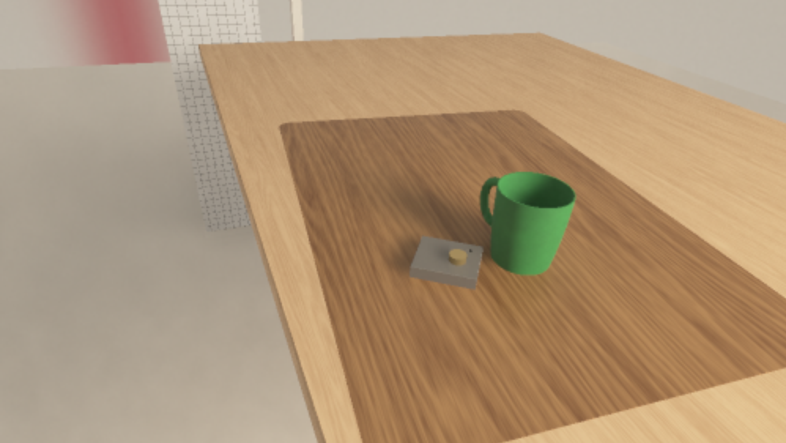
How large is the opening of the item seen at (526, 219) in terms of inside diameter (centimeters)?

Approximately 7.3 cm.

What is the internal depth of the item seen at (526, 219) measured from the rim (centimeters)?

Approximately 8.0 cm.

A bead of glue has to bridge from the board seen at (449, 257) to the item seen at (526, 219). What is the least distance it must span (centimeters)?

Approximately 0.8 cm.

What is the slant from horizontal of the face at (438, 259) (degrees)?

Approximately 0°.

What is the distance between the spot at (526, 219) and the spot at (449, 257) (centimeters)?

Approximately 8.3 cm.

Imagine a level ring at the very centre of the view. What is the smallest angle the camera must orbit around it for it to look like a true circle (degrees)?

Approximately 58°.

